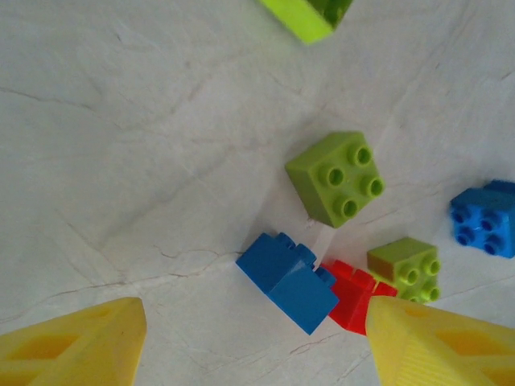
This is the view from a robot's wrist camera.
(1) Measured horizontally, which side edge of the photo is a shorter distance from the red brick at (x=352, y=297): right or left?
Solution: Right.
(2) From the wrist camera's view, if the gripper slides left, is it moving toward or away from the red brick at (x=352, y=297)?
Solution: Away from.
